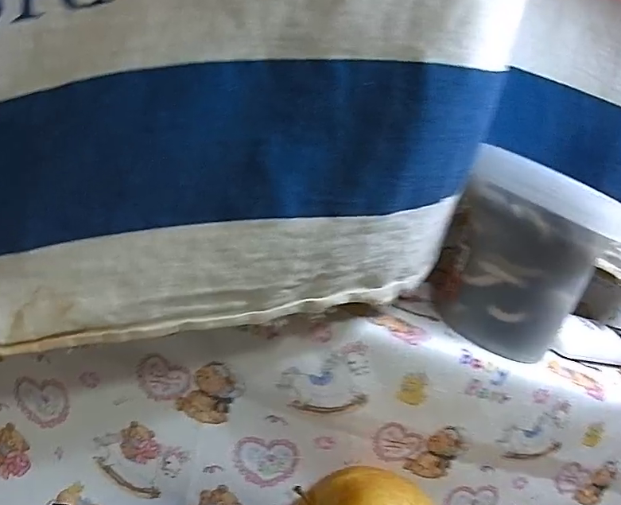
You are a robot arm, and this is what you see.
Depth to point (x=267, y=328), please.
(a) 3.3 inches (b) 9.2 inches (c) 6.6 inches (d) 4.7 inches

b

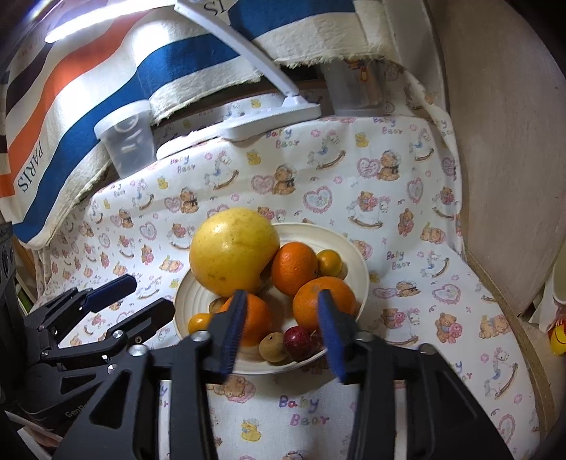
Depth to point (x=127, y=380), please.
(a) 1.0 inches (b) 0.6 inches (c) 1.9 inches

c

